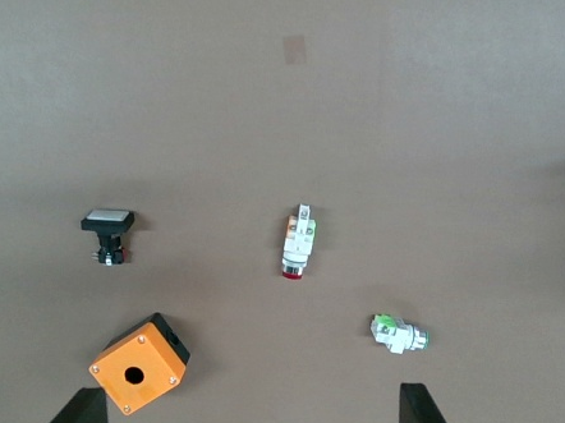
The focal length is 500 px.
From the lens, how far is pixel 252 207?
22.54 inches

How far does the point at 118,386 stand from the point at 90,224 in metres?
0.18

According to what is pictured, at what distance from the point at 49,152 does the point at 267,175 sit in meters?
0.25

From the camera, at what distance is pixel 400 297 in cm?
59.2

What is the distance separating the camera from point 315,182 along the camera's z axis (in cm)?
56.6

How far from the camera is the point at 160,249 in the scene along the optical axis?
58.4 cm

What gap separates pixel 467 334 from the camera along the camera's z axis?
1.970ft

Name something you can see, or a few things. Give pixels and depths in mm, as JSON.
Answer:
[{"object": "orange box", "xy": [138, 364], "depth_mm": 541}]

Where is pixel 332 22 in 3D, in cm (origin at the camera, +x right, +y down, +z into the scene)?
(5.4, -20.4, 53.0)

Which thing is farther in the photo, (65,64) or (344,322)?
(344,322)

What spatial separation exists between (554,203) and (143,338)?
0.49 metres

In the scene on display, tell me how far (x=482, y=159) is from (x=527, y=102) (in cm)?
7.8

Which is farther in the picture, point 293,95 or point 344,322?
point 344,322

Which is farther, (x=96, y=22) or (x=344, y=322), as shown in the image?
(x=344, y=322)

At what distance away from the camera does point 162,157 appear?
56.2 cm

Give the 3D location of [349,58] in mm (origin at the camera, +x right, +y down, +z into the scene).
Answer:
(73, -167, 537)

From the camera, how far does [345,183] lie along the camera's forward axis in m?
0.57

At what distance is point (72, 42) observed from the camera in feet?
1.76
